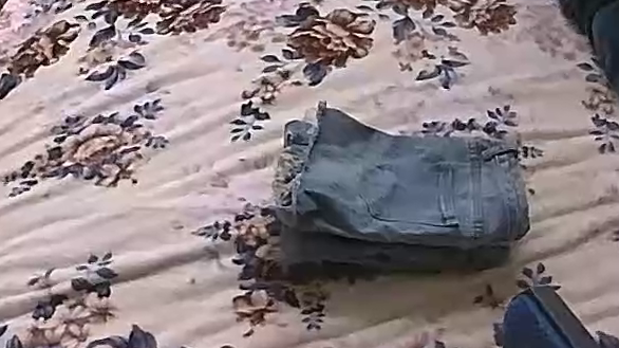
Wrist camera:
[request] Determine the length of the pants at (406, 197). I need it in inches. Tell me briefly.
[reply] I make the pants at (406, 197) about 13.3 inches.
[request] Tell me the distance between the camera and the pants at (406, 197). I need it in inches. Tell me briefly.
[reply] The pants at (406, 197) sit about 31.9 inches away.
[request] Measure the straight-line distance from the pants at (406, 197) to the bed at (189, 17). I need it in inches. Tell me briefly.
[reply] I get 25.2 inches.
